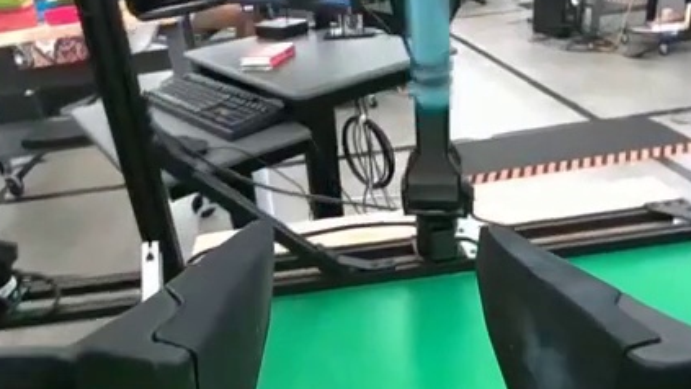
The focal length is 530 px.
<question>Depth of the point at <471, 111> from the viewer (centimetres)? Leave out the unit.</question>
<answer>344.2</answer>
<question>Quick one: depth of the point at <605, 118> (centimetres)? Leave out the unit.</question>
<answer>313.4</answer>
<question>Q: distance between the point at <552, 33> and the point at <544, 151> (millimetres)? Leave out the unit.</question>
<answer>2478</answer>
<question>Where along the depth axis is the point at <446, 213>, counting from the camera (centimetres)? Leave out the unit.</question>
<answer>70.6</answer>
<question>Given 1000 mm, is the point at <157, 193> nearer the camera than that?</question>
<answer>Yep</answer>
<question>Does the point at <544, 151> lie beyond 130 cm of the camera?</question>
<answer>Yep</answer>
